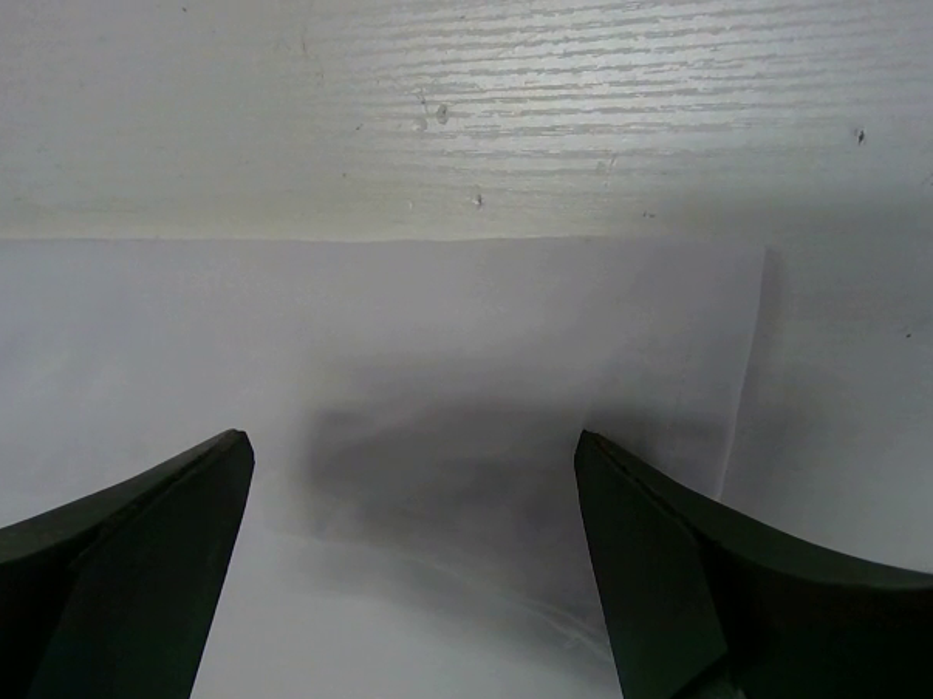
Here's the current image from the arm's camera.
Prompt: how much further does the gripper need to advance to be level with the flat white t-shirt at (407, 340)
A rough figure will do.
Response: 3 cm.

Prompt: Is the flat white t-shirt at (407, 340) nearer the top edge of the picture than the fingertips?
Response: Yes.

